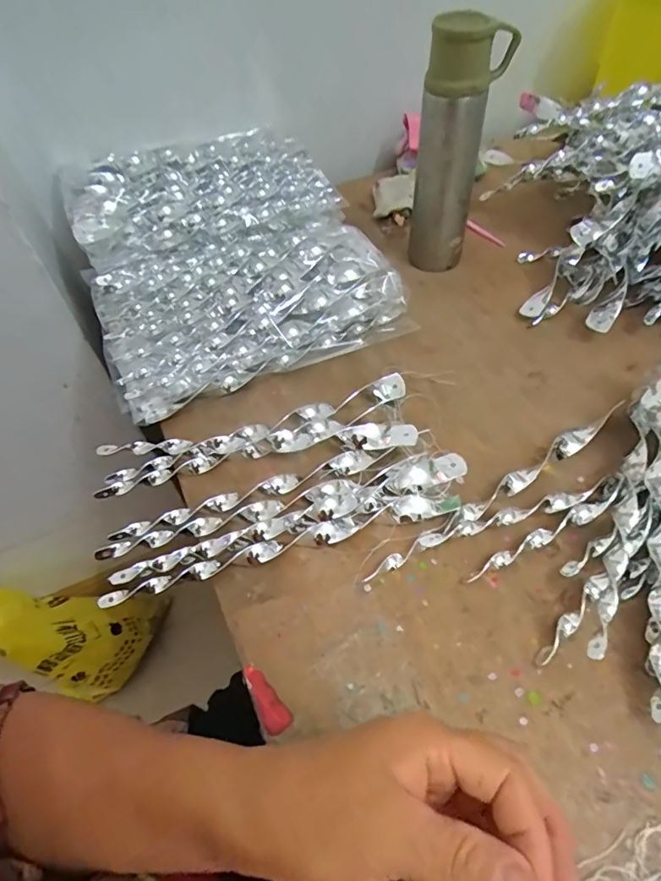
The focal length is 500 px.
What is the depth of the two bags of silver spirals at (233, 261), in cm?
57.0
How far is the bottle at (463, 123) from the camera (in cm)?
55.6
